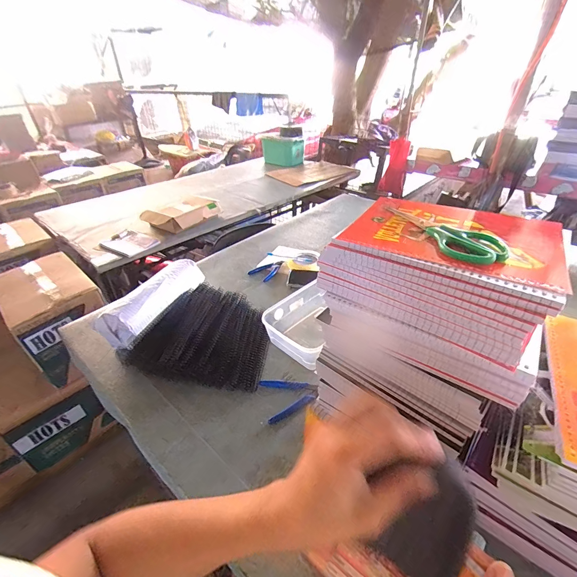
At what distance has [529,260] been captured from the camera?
28.2cm

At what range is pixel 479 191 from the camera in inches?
71.71

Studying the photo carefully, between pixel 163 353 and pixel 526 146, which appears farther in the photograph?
pixel 526 146

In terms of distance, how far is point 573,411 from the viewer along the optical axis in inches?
10.56

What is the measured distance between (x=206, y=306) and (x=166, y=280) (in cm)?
12.8

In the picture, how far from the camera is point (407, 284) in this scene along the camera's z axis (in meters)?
0.292

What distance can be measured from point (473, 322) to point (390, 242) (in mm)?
107

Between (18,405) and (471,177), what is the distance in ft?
8.305

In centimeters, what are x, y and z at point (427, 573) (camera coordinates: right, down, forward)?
(9.9, 20.3, 22.4)

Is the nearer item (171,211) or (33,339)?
(33,339)

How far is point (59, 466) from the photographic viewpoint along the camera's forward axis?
1.346 meters

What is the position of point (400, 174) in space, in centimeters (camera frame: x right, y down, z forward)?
(80.0, -81.9, 225.6)

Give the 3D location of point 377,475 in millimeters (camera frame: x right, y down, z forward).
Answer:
(60, 127, 213)

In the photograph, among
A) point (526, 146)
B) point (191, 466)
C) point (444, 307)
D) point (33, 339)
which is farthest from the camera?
point (526, 146)

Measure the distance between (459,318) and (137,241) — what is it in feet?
5.193

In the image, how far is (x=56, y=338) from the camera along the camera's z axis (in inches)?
44.95

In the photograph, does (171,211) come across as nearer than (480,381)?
No

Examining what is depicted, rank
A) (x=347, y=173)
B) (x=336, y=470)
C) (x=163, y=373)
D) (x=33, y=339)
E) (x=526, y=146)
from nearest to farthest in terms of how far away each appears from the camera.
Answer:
(x=336, y=470) → (x=163, y=373) → (x=33, y=339) → (x=526, y=146) → (x=347, y=173)

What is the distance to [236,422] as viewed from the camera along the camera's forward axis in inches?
21.04

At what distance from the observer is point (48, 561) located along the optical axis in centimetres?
27.1

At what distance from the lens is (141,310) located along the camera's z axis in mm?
691

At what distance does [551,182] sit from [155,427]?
2174mm

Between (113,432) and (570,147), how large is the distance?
9.441ft
